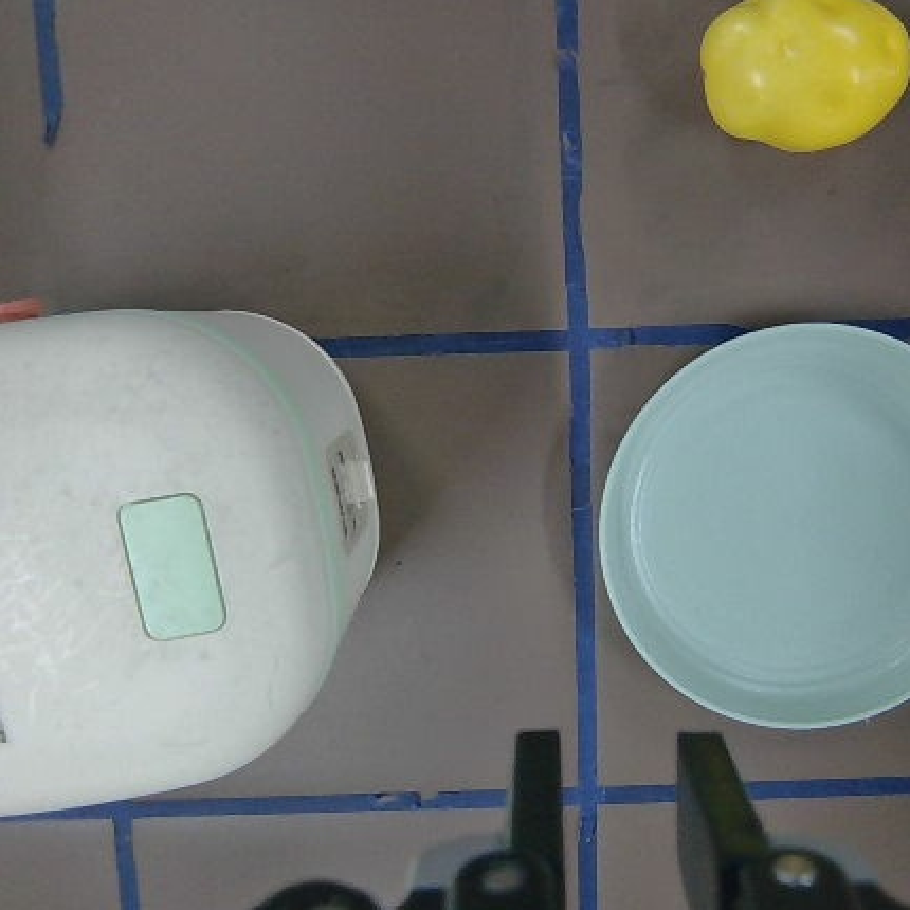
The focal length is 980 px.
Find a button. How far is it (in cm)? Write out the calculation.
Pixel: (170, 566)
Edge pixels: (157, 498), (187, 634)
Span in the image = √((187 - 157)² + (634 - 498)²) = 139 px
Real span ≈ 4.4 cm
Distance from the camera = focal length · real span / span in the image = 980 · 4.4 / 139 = 31.0 cm
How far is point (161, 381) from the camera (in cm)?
30.2
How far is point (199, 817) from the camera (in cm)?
51.7
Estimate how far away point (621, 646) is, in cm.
50.7
